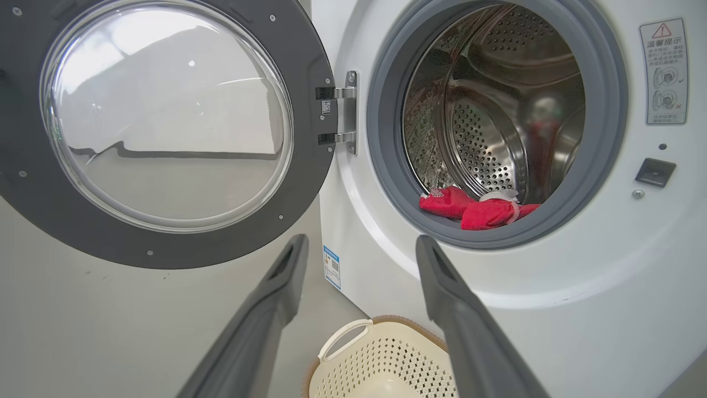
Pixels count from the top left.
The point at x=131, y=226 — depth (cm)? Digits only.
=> 36.0
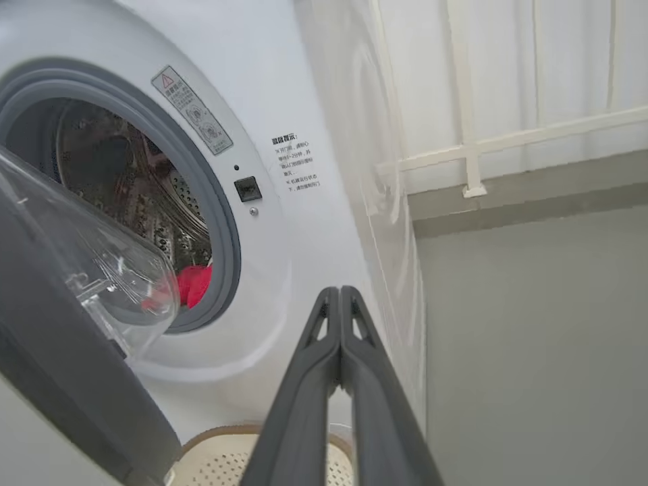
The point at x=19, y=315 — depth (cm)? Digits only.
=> 14.5
